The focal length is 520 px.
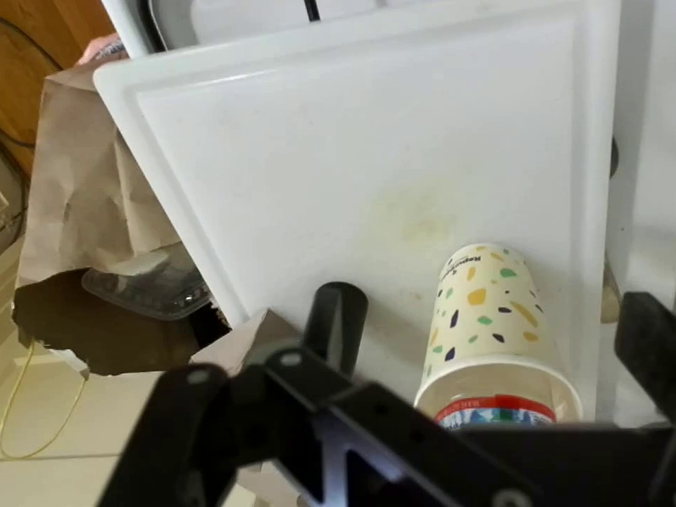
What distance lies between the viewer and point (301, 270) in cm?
37.5

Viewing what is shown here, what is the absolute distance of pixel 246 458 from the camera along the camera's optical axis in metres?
0.118

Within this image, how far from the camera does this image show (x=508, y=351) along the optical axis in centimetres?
24.4

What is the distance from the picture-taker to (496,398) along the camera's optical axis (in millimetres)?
243

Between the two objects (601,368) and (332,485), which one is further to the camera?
(601,368)

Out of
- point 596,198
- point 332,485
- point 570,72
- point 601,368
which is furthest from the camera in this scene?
point 601,368

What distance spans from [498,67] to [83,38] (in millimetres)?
1396

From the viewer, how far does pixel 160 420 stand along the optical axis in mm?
97

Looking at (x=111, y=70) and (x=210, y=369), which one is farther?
(x=111, y=70)

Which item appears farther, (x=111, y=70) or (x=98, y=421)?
(x=98, y=421)

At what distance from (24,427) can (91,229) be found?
77.0cm

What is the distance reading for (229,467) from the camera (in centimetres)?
11.4

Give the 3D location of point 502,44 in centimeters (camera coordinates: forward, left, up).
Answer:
(25.6, -8.3, 10.6)

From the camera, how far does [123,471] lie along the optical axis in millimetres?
86

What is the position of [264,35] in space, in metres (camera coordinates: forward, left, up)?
(0.278, 0.038, 0.115)

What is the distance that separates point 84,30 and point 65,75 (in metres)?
0.726

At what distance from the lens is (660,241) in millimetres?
354

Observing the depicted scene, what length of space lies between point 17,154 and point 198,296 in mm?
1254

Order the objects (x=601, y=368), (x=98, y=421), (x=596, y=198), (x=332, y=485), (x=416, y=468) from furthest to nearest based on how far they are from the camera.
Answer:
1. (x=98, y=421)
2. (x=601, y=368)
3. (x=596, y=198)
4. (x=332, y=485)
5. (x=416, y=468)

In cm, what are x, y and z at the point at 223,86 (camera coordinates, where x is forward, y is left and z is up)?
(29.9, 6.4, 9.5)

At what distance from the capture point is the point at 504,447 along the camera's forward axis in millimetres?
88

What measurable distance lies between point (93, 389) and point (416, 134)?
41.76 inches

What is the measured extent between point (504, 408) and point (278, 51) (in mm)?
217
